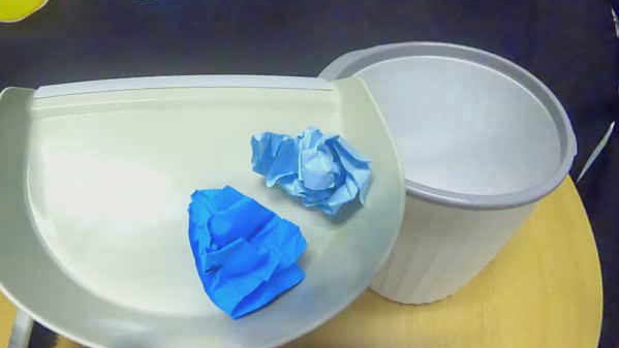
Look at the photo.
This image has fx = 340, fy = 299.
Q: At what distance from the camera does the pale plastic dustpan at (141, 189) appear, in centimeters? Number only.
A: 14.8
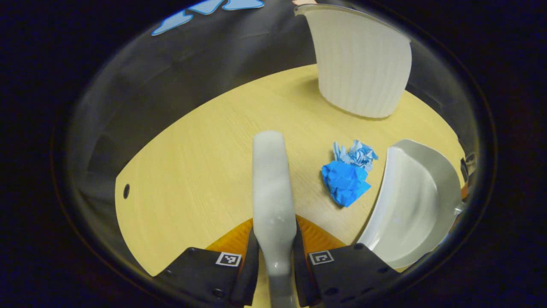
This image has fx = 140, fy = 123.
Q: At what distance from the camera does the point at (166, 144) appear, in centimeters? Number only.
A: 28.8
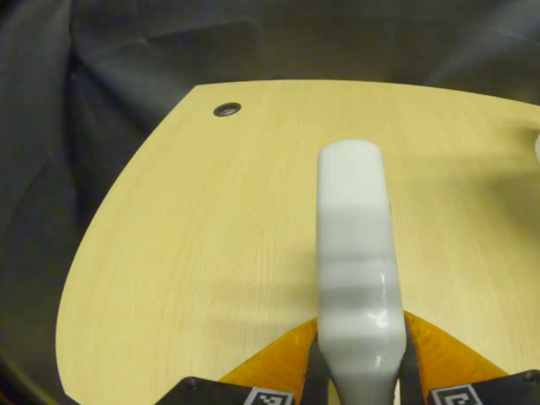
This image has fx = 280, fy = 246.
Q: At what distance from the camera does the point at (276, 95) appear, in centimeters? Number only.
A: 58.9
